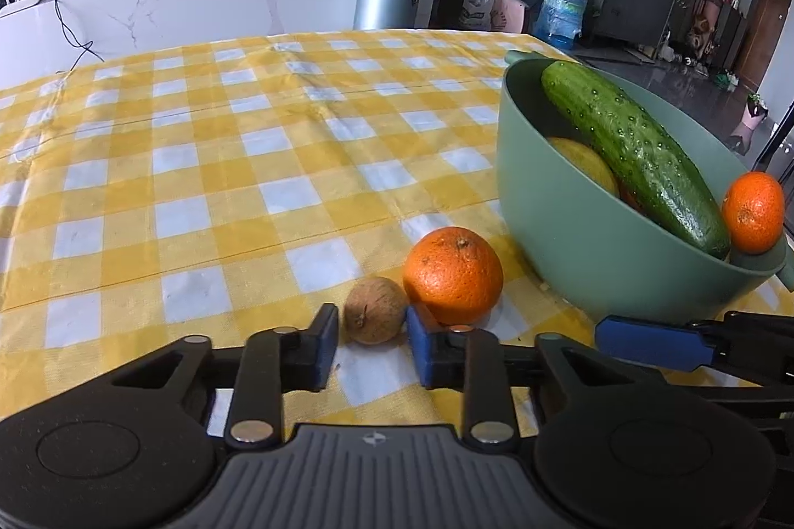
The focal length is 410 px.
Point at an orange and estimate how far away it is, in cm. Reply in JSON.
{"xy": [452, 270], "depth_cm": 16.3}
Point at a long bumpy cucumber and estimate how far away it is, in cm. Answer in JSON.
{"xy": [668, 186], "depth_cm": 15.9}
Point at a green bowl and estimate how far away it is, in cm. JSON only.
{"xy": [598, 253], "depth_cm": 14.7}
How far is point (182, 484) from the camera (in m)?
0.04
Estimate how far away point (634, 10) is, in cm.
229.4
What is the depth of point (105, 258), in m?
0.17
